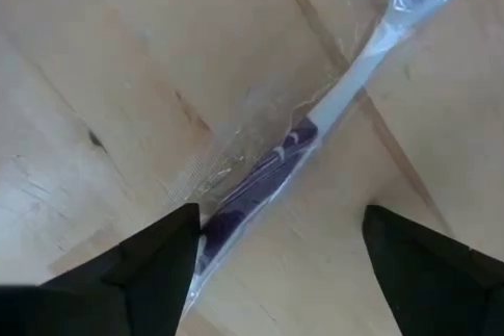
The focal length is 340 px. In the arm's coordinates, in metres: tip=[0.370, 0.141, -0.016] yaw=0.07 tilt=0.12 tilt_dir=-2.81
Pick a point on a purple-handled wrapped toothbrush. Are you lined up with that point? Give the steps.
Purple-handled wrapped toothbrush: pixel (276, 170)
Where the gripper would land: (285, 217)
Gap right in the picture ≈ -0.003 m
Gap up in the picture ≈ 0.020 m
Picture right, in the arm's axes = (cos(yaw), sin(yaw)) = (cos(0.07), sin(0.07)) = (0.998, 0.070)
Picture up, in the arm's axes = (-sin(yaw), cos(yaw)) = (-0.070, 0.998)
Move = gap right · picture right + gap up · picture up = -0.003 · (0.998, 0.070) + 0.020 · (-0.070, 0.998) = (-0.004, 0.020) m
Target = tip + move = (0.370, 0.141) + (-0.004, 0.020) = (0.366, 0.161) m
Distance to move = √((-0.004)² + 0.020²) = 0.02040 m
Lined up (within 0.02 m)? 0.02040 ≥ 0.02, so no
